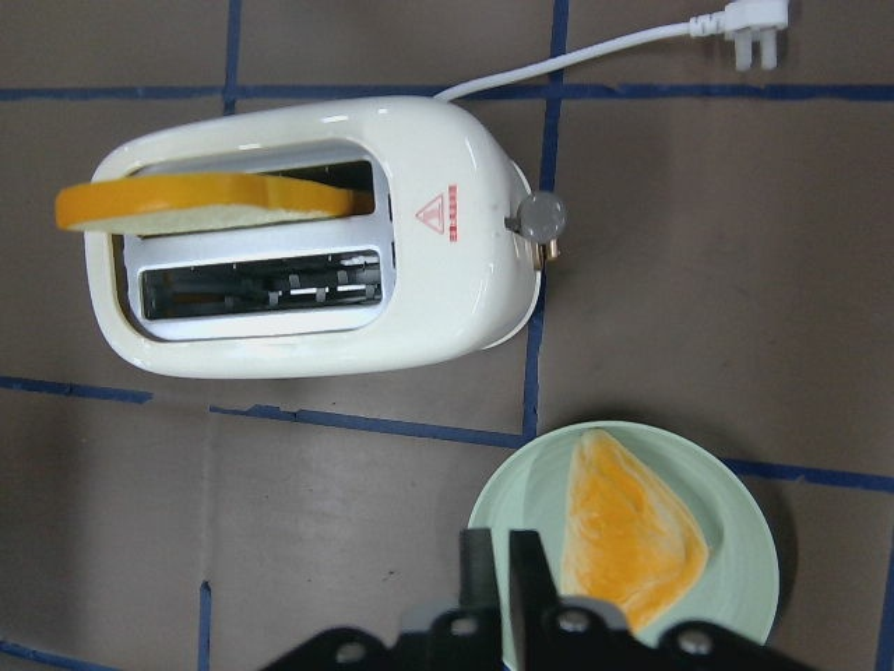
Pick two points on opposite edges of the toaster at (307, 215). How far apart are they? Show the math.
Actual span ≈ 13.0 cm
Edge pixels: (294, 106), (327, 375)
Span in the image = √((327 − 294)² + (375 − 106)²) = 271 px
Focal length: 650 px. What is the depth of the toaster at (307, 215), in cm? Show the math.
Distance from the camera = focal length × actual span ÷ span in the image = 650 × 13.0 ÷ 271 = 31.2 cm
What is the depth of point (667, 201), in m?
0.42
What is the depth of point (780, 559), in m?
0.42
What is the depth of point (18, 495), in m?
0.55
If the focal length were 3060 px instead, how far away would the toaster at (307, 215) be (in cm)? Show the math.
Distance from the camera = focal length × actual span ÷ span in the image = 3060 × 13.0 ÷ 271 = 146.8 cm
